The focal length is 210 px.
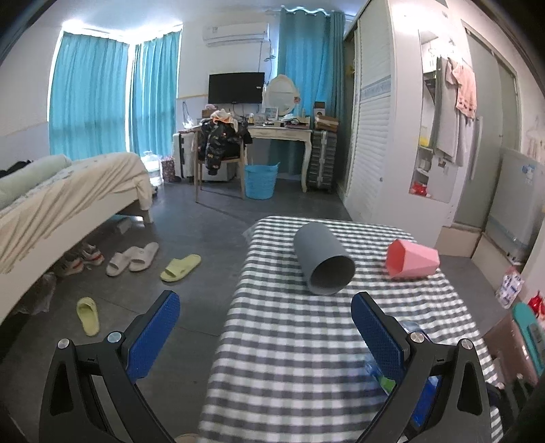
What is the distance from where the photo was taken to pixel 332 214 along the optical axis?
1825 mm

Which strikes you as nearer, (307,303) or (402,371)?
(402,371)

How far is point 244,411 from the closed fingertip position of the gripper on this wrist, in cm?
13.5

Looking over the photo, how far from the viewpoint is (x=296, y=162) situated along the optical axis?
251.7cm

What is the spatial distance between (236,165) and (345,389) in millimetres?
2635

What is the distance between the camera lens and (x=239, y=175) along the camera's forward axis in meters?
2.62

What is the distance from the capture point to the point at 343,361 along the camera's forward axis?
0.19 metres

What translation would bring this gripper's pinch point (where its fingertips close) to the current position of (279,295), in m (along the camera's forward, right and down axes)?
(0.154, 0.021, 0.055)

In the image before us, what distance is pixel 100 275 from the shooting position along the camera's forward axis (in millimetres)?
942

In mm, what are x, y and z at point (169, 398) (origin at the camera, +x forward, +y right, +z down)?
(482, -322, 561)

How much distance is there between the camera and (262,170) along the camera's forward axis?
1917mm

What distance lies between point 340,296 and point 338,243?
0.08 m

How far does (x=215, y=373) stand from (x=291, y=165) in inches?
102.90

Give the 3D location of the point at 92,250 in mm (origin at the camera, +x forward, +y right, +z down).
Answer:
(989, -1096, 117)

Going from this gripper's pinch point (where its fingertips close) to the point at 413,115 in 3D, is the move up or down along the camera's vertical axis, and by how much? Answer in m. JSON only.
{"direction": "up", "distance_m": 0.713}

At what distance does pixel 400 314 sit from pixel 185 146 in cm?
267.9

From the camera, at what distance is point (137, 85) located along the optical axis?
2.35 m

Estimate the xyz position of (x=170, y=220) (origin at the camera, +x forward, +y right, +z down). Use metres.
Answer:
(1.589, -0.771, -0.091)

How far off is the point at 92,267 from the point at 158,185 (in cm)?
168.8

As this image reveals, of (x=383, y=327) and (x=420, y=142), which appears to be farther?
(x=420, y=142)

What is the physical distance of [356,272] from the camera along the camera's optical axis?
33.0 cm

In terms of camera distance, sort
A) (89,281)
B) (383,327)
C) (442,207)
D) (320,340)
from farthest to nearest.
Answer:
(442,207) > (89,281) > (320,340) > (383,327)

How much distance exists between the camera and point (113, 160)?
105.7cm

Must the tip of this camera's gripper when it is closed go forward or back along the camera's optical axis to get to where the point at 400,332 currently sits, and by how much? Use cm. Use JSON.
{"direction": "back", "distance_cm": 6.5}

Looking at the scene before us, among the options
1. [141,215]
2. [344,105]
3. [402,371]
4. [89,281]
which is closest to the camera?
[402,371]

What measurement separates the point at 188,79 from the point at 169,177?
1491 mm

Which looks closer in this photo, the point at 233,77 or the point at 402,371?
the point at 402,371
